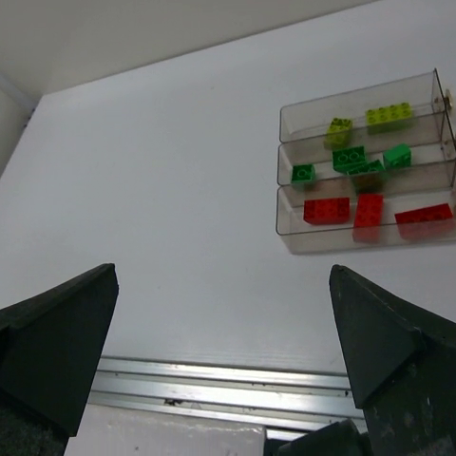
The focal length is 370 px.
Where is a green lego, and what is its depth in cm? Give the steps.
Location: (397, 157)
Edge pixels: (383, 157), (410, 155)
Apparent size = sqrt((410 - 383)**2 + (157 - 155)**2) = 27 px
Physical size ~ 3.5 cm
Depth = focal length * physical size / apparent size = 370 * 3.5 / 27 = 48.0 cm
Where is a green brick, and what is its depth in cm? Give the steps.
Location: (351, 157)
Edge pixels: (332, 162), (365, 157)
Apparent size = sqrt((365 - 332)**2 + (162 - 157)**2) = 33 px
Physical size ~ 4.8 cm
Depth = focal length * physical size / apparent size = 370 * 4.8 / 33 = 53.8 cm
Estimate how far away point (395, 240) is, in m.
0.48
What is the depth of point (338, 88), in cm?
65.0
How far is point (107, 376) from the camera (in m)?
0.55
